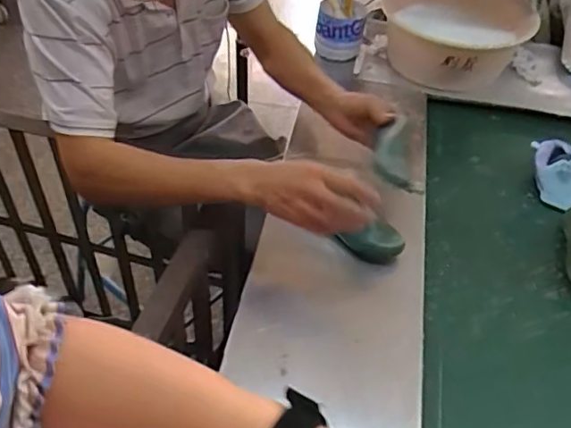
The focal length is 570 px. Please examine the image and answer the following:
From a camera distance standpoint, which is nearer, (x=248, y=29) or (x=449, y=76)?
(x=248, y=29)

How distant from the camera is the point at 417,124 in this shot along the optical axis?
104.6cm

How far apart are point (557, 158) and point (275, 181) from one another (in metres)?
0.567

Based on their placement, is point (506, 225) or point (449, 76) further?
point (449, 76)

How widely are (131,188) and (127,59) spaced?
241 millimetres

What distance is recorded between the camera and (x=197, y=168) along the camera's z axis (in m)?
0.727

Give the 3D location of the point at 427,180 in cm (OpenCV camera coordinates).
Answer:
(24.2, -5.9, 97.7)

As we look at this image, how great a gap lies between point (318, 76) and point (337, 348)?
47.7 cm

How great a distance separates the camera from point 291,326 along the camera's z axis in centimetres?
75.6

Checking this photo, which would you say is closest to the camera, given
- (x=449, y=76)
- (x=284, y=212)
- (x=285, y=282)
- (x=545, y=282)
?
(x=284, y=212)

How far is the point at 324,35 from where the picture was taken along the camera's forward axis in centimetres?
117.4

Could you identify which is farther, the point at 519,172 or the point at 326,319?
the point at 519,172

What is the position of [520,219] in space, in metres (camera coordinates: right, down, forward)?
(0.391, 0.008, 0.962)

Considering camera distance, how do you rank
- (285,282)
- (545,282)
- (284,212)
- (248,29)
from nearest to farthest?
1. (284,212)
2. (285,282)
3. (545,282)
4. (248,29)

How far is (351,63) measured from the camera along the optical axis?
1.235m

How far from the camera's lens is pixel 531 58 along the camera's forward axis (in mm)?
1234

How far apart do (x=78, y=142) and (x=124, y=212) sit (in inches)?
11.25

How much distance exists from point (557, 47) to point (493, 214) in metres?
0.579

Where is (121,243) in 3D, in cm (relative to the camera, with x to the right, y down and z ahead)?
(-32.7, 5.9, 112.3)

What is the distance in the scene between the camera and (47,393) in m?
0.317

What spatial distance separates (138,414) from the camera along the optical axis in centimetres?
30.8

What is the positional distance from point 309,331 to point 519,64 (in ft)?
2.678

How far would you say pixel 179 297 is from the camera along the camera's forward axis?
0.741m
